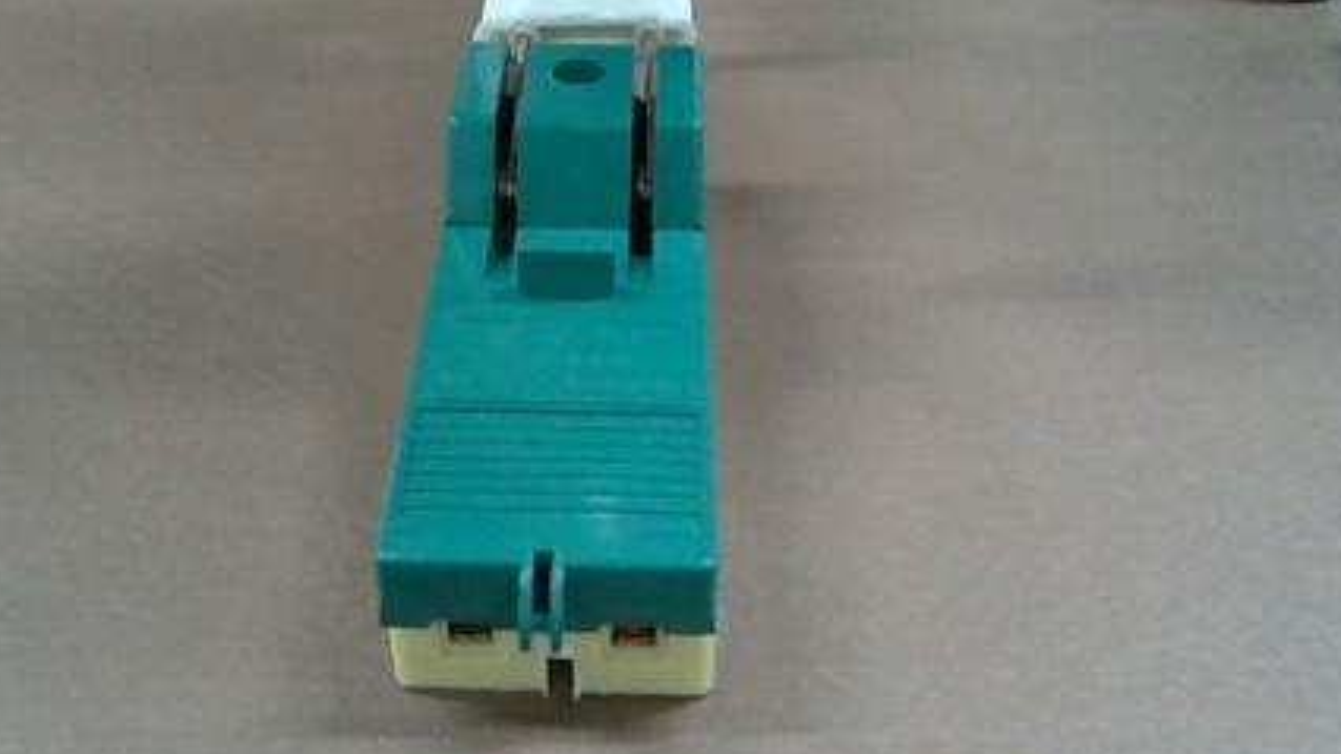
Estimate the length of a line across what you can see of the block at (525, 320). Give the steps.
Physical size: about 4.2 cm
Endpoints: (424, 320), (708, 320)
Size in pixels = 708 - 424 = 284 px
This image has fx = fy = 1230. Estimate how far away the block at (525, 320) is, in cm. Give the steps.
Distance from the camera = focal length * physical size / size in pixels = 1230 * 4.2 / 284 = 18.2 cm
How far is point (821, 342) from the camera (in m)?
0.224
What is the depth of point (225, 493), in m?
0.197
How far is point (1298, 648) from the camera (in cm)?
17.5
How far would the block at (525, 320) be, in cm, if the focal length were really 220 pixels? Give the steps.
Distance from the camera = focal length * physical size / size in pixels = 220 * 4.2 / 284 = 3.3 cm
